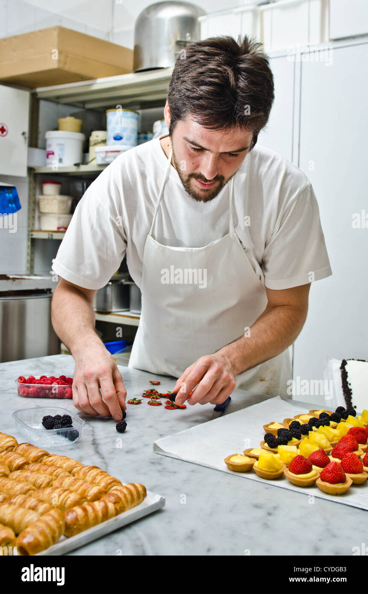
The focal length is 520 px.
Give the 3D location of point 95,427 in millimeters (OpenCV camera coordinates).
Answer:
(-194, 285, 1144)

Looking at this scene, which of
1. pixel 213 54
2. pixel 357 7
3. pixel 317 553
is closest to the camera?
pixel 317 553

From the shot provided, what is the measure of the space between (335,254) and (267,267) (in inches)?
31.0

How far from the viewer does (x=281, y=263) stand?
1.53 meters

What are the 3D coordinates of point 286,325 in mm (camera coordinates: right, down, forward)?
(291, 81, 1493)

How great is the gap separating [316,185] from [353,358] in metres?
0.76

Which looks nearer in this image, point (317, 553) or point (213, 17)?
point (317, 553)

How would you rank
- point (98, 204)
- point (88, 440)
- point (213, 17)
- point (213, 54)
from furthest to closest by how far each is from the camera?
1. point (213, 17)
2. point (98, 204)
3. point (213, 54)
4. point (88, 440)

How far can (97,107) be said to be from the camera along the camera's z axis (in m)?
3.58

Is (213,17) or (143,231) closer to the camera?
(143,231)

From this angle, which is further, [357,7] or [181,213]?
[357,7]

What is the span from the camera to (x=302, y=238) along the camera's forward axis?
1.54 meters

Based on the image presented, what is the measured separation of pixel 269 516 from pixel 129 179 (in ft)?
3.45

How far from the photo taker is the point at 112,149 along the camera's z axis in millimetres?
2840

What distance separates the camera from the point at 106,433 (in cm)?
111

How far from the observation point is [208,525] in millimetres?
741

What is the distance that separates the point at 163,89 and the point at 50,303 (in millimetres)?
1368

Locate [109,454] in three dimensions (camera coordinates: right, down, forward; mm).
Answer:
(-141, 298, 992)

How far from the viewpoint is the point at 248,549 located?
69cm

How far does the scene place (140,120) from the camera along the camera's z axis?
3.36 meters

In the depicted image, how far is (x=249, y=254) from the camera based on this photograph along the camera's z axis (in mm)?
1544

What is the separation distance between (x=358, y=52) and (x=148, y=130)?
1.58 metres

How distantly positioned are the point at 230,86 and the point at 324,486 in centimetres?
87
